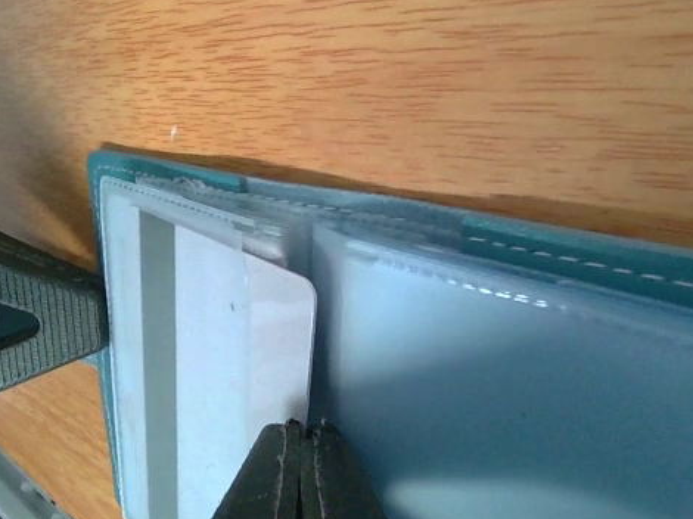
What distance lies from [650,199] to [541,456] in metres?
0.035

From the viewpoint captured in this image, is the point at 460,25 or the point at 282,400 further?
the point at 282,400

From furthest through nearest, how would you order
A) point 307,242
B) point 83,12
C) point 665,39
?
point 83,12 → point 307,242 → point 665,39

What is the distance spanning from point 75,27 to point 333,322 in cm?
10.0

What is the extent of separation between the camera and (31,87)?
0.154 meters

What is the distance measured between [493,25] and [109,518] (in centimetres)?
18.2

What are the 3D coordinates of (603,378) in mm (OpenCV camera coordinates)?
(30, 14, 70)

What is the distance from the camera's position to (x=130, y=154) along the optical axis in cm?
13.0

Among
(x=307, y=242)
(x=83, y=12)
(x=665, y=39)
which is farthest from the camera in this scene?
(x=83, y=12)

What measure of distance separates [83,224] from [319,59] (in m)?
0.092

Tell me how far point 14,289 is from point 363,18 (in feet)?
0.322

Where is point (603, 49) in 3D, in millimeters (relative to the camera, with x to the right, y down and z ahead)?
(30, -24, 69)

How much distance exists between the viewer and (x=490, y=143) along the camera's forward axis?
0.260 feet

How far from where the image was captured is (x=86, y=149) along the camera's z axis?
5.60 inches

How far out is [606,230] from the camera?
2.87 inches

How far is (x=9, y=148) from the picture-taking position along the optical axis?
170mm

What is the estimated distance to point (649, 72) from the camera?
6.7 centimetres

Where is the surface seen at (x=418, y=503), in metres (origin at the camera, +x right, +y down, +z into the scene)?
(0.011, 0.037, 0.091)

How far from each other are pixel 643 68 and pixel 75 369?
0.167 m

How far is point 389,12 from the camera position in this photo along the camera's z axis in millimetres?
84

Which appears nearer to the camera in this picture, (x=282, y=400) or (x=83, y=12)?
(x=282, y=400)

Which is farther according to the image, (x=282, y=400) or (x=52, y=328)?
(x=52, y=328)

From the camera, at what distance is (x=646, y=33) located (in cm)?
6.6
